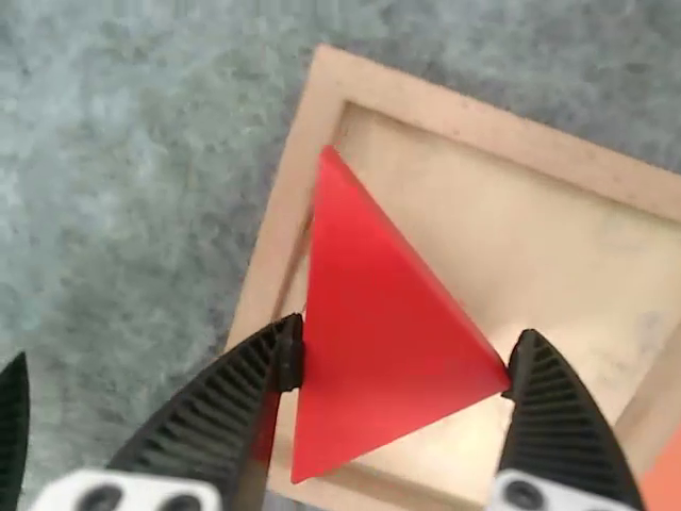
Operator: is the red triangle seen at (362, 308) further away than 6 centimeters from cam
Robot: yes
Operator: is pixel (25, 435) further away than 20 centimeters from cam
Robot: no
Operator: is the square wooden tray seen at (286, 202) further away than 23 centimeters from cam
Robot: no
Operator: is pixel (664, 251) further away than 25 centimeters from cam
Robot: no
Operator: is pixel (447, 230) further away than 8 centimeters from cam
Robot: yes
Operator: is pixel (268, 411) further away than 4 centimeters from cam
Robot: yes
